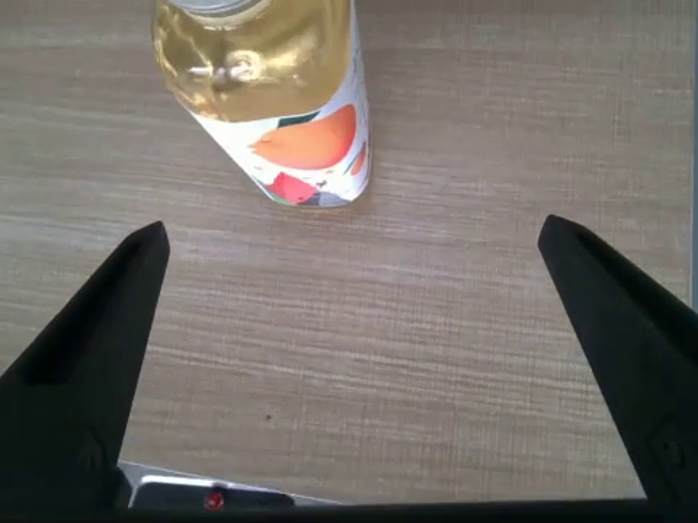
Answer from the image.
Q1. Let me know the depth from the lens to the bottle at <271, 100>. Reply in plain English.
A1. Around 14.3 centimeters.

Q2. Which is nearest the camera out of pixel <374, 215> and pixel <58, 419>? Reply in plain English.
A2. Pixel <58, 419>, it seems.

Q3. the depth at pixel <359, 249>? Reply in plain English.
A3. Its depth is about 26.9 centimeters.

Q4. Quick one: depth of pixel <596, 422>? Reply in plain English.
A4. It's about 24.8 centimeters away.

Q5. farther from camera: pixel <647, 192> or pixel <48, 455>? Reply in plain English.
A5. Pixel <647, 192>.

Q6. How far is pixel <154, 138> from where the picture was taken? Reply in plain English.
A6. It's about 29.3 centimeters away.

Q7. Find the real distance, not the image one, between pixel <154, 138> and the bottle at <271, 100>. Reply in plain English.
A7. Estimated: 18.3 centimeters.

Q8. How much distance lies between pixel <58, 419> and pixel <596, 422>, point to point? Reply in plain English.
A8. About 25.4 centimeters.

